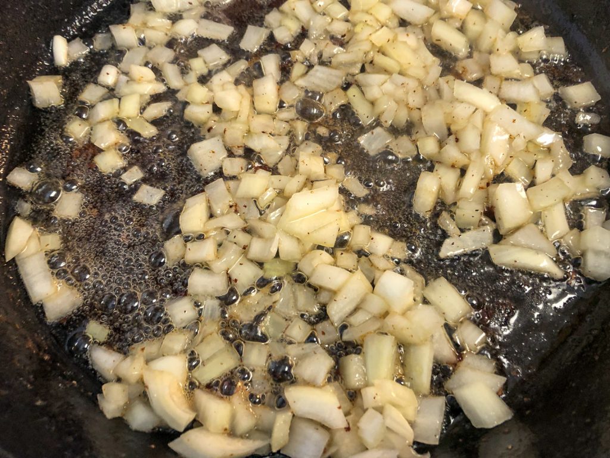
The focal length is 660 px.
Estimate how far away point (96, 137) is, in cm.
24.2
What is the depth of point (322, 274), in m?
0.21
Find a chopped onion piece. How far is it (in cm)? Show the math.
Position in the image: (525, 260)
Endpoints: (489, 250), (565, 272)
Apparent span = √((565 - 489)² + (272 - 250)²) = 79 px
Real span ≈ 2.6 cm
Distance = focal length × real span / apparent span = 660 × 2.6 / 79 = 21.7 cm
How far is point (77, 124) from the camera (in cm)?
24.5
